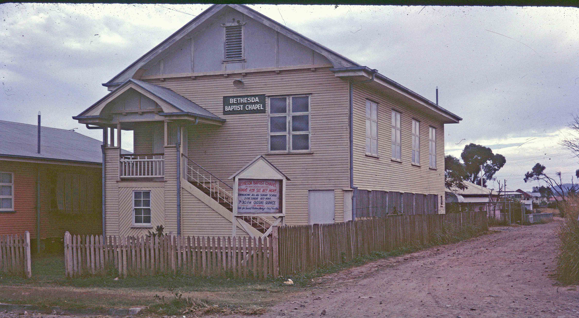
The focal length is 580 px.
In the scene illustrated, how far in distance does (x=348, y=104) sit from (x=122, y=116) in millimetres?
8545

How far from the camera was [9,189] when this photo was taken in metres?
23.2

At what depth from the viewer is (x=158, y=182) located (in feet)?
70.1

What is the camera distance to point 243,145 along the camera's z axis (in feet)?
74.9

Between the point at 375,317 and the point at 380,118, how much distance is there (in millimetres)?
16435

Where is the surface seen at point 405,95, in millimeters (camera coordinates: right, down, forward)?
(5101, -2809, 25453)

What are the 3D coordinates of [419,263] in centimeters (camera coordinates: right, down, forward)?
(394, 316, 1756)

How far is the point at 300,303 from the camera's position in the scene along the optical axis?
10828 millimetres

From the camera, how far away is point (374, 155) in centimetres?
2398

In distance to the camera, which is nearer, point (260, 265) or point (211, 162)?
point (260, 265)

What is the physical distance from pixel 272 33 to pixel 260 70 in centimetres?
154

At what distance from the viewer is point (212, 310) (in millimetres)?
10141

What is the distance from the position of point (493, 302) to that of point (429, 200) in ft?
71.4

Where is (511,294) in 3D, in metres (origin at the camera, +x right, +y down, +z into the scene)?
(4.37, 2.66, 11.36)

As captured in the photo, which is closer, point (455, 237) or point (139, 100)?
point (139, 100)

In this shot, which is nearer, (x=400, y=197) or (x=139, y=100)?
(x=139, y=100)

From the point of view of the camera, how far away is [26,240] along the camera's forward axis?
15.5m

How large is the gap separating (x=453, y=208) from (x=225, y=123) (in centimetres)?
2156

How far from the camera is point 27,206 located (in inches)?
941

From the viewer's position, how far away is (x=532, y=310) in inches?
382

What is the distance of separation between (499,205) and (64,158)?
1340 inches

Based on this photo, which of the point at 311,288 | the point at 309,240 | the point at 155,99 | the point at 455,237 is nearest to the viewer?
the point at 311,288

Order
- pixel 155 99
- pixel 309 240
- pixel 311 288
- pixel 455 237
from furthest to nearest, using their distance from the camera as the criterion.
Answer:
pixel 455 237
pixel 155 99
pixel 309 240
pixel 311 288
